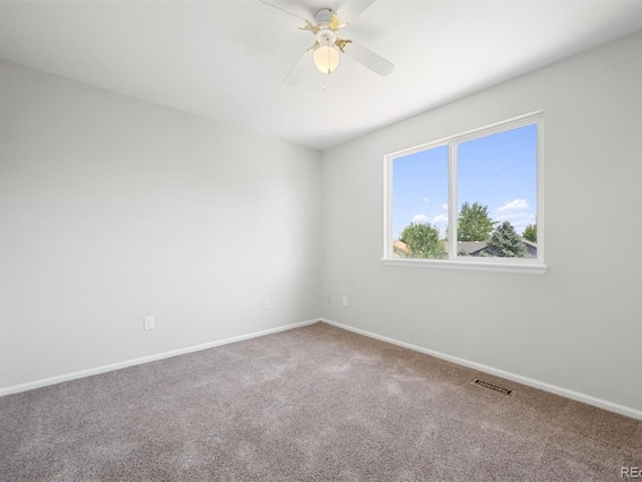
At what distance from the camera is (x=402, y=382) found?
2.37 m

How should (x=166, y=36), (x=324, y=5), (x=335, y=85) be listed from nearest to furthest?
1. (x=324, y=5)
2. (x=166, y=36)
3. (x=335, y=85)

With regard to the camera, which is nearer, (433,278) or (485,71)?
(485,71)

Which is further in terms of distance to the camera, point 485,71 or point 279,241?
point 279,241

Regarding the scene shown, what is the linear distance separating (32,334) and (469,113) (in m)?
3.94

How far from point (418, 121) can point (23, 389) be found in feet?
13.1

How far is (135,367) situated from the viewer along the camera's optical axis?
9.01 feet

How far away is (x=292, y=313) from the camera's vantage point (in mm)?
3959

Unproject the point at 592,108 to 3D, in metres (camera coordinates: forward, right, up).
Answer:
(1.99, 1.83, 0.90)

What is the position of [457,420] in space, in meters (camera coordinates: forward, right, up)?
(1.86, 0.85, -1.11)

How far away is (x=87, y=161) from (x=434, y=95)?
2.99m

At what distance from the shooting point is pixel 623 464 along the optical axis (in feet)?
4.81

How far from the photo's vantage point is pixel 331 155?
4106 millimetres

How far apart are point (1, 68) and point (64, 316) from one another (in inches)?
73.4

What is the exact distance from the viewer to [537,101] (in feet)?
7.37

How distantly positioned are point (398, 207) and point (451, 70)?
1.47 m

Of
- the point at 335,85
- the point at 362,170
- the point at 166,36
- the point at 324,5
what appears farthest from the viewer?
the point at 362,170

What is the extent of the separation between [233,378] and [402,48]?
2.76m

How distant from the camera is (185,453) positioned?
5.35ft

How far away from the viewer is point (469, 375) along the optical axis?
2.49 m

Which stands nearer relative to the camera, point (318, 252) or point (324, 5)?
point (324, 5)

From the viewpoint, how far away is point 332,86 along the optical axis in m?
2.51

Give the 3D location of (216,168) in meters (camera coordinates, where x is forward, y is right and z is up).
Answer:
(3.33, -1.12, 0.79)
